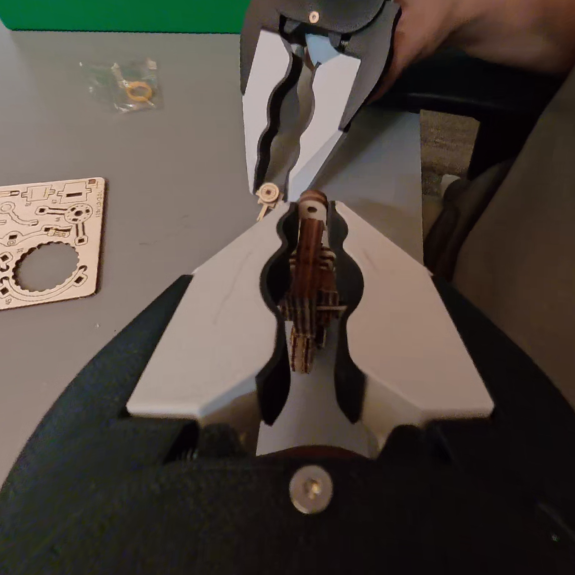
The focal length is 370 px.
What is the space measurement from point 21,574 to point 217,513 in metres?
0.023

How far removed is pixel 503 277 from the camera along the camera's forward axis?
0.218 meters

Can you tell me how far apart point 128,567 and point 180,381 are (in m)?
0.028

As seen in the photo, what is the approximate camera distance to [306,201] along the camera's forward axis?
13.8 cm

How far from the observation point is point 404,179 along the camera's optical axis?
0.273 m

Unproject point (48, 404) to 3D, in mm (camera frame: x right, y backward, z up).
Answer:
(-114, -198, -53)

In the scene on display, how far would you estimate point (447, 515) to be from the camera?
5.1 cm

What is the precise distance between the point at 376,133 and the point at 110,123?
0.214 m

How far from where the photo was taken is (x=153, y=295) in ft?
0.734

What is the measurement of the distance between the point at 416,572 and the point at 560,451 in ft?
0.104

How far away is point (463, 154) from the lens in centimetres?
127.6

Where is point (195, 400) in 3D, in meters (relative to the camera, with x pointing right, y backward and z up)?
(-0.016, -0.070, -0.019)

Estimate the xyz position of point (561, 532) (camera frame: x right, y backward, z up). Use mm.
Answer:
(37, -50, -32)

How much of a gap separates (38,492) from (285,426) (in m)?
0.146

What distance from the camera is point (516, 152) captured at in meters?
0.344

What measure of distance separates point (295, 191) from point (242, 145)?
77 millimetres

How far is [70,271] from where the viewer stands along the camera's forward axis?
228 millimetres

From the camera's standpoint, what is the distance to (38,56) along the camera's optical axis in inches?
12.34
